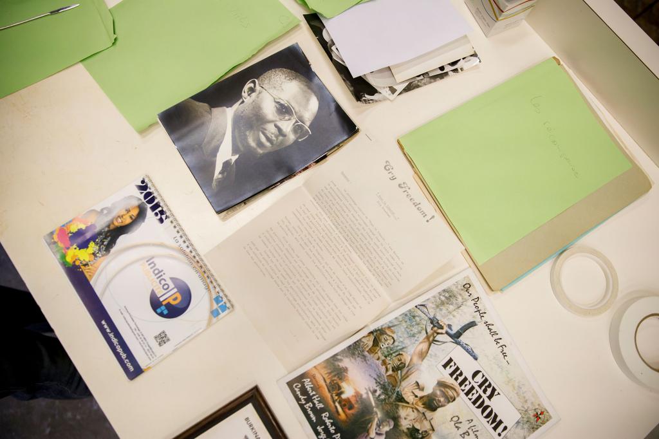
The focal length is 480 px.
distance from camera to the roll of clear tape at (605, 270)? 63.1 centimetres.
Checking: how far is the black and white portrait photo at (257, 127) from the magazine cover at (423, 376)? 38.9 centimetres.
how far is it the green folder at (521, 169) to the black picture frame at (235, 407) 48.1 centimetres.
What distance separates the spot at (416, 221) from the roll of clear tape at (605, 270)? 25.8 centimetres.
